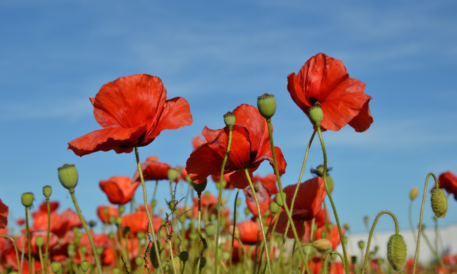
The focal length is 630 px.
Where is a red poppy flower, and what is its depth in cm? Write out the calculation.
Pixel: (132, 115)
Edge pixels: (68, 143), (181, 97)
Span in pixels = sqrt((181 - 68)**2 + (143 - 97)**2) = 122 px
Actual span ~ 7.3 cm
Distance = focal length * actual span / span in pixels = 630 * 7.3 / 122 = 37.7 cm
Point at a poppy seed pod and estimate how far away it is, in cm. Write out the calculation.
Pixel: (439, 202)
Edge pixels: (437, 188), (441, 217)
Span in pixels = sqrt((441 - 437)**2 + (217 - 188)**2) = 29 px
Actual span ~ 1.8 cm
Distance = focal length * actual span / span in pixels = 630 * 1.8 / 29 = 39.1 cm
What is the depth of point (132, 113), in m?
0.376
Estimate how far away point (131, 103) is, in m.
0.373
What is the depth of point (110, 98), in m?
0.374
